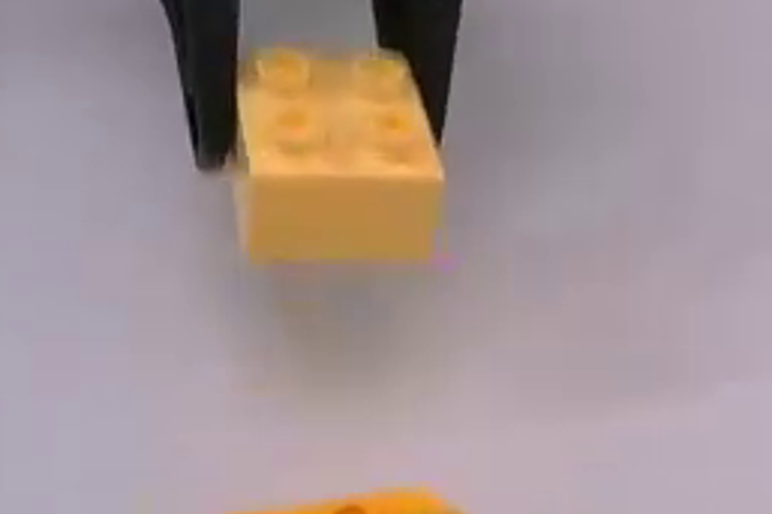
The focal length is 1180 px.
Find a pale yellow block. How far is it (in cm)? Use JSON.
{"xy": [343, 223], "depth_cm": 19.1}
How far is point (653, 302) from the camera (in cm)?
26.4
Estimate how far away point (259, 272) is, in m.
0.261
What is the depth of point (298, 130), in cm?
18.9
